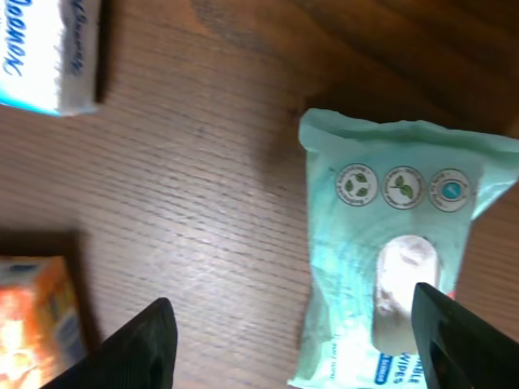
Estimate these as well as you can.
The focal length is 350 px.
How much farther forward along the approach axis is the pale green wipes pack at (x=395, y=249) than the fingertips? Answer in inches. ~1.0 in.
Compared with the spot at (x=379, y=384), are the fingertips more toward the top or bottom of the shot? Top.
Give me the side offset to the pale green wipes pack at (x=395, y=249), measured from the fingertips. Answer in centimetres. 3.7 cm right.
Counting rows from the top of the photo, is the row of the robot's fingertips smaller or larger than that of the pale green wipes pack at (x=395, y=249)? Larger.
